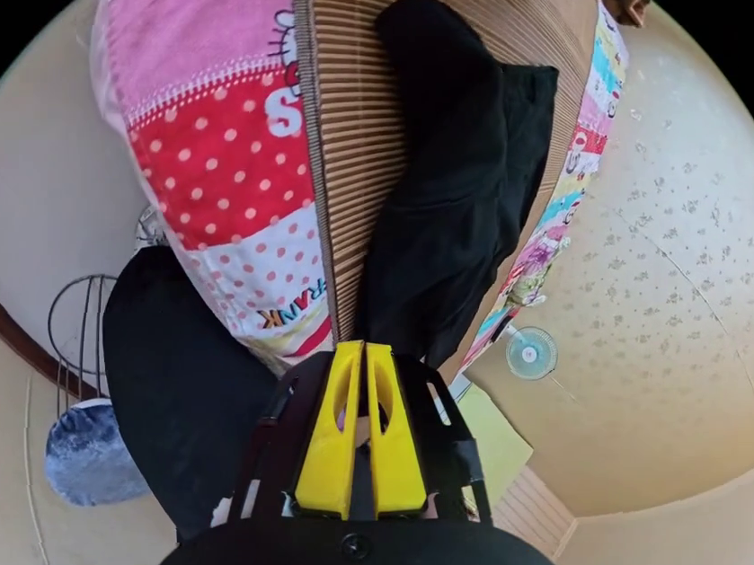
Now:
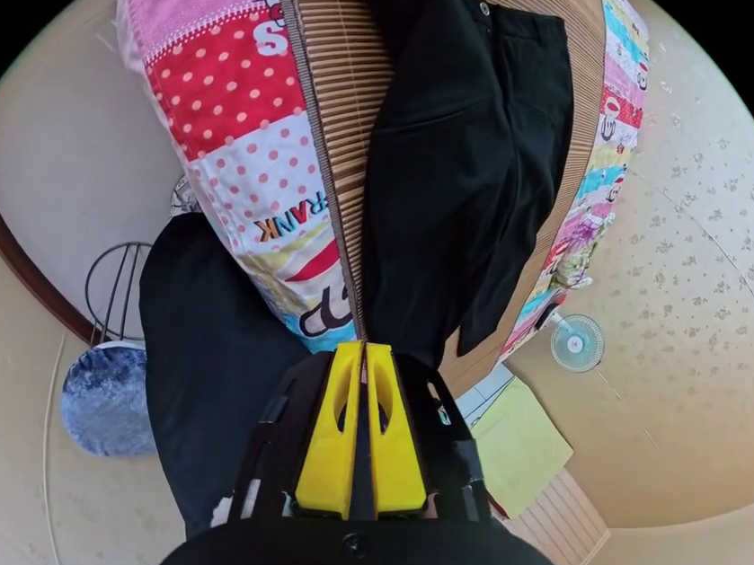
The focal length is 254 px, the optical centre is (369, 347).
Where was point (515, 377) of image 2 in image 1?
[473, 385]
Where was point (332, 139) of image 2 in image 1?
[335, 228]
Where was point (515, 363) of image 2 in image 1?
[473, 372]
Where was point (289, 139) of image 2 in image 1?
[297, 234]
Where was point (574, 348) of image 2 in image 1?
[529, 357]
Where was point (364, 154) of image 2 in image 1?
[362, 238]
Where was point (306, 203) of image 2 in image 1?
[308, 291]
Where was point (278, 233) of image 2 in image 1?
[281, 322]
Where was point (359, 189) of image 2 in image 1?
[357, 267]
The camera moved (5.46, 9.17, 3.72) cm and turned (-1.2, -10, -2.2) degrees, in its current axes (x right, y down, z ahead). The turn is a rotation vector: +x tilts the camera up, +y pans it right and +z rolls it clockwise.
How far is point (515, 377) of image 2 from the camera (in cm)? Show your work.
Match in image 1: (473, 385)
Lens distortion: too large to triangulate
Estimated depth ≈ 236.4 cm
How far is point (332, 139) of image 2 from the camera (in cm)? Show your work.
Match in image 1: (335, 228)
Lens distortion: too large to triangulate
Estimated depth ≈ 22.0 cm
